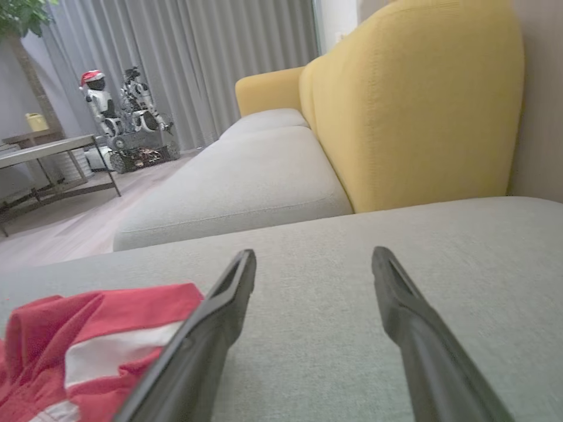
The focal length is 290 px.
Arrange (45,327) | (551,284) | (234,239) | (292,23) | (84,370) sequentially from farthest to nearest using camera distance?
(292,23), (234,239), (551,284), (45,327), (84,370)

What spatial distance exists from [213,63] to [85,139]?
1944mm

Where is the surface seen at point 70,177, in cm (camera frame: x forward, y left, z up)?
(304.6, 207.7, 32.7)

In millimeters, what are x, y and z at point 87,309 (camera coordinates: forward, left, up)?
(196, 128, -65)

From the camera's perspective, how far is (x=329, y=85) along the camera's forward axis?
33.48 inches

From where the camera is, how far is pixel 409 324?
0.234 ft

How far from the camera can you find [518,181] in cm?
53.7

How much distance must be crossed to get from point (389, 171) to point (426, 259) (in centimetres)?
29.2

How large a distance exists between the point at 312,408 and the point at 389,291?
0.142 metres

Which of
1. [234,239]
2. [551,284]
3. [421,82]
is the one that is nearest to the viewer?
[551,284]

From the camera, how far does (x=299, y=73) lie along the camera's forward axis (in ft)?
8.793

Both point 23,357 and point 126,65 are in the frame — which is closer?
point 23,357

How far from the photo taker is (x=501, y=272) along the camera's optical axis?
25.2cm

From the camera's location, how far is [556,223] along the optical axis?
321 millimetres

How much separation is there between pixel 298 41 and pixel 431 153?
3430 millimetres

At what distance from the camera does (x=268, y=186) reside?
0.704 m

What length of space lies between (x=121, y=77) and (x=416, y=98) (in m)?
3.967

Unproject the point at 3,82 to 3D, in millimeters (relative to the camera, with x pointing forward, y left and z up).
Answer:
(2859, 2553, 1184)

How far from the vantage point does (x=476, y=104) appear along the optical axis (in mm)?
484

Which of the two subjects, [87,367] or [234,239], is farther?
[234,239]

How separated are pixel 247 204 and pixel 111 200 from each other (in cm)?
200.9

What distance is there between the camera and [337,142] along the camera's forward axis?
2.608 feet

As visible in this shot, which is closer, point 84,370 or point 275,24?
point 84,370
